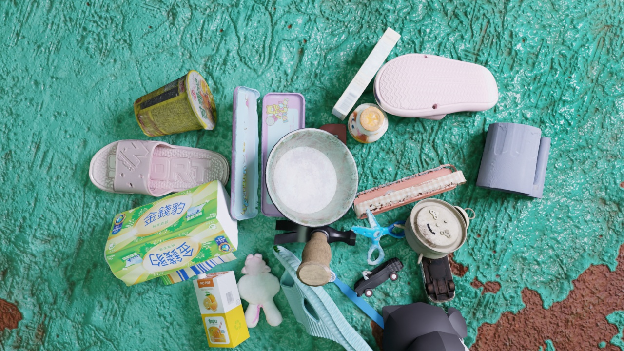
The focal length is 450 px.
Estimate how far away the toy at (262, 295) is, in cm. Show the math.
Opposite edges: (250, 253), (255, 326)
True size ≈ 12.4 cm
Size in the image = √((255 − 250)² + (326 − 253)²) = 73 px
Distance = focal length × true size ÷ size in the image = 450 × 12.4 ÷ 73 = 76.4 cm
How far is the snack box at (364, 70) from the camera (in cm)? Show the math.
Opposite edges: (394, 31), (336, 116)
True size ≈ 16.7 cm
Size in the image = √((394 − 336)² + (116 − 31)²) = 103 px
Distance = focal length × true size ÷ size in the image = 450 × 16.7 ÷ 103 = 73.0 cm
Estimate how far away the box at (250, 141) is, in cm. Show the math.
Opposite edges: (252, 88), (248, 219)
True size ≈ 21.8 cm
Size in the image = √((252 − 248)² + (219 − 88)²) = 131 px
Distance = focal length × true size ÷ size in the image = 450 × 21.8 ÷ 131 = 74.9 cm
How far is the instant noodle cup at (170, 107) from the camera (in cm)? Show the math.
Opposite edges: (142, 130), (212, 93)
True size ≈ 13.0 cm
Size in the image = √((212 − 142)² + (130 − 93)²) = 79 px
Distance = focal length × true size ÷ size in the image = 450 × 13.0 ÷ 79 = 74.1 cm
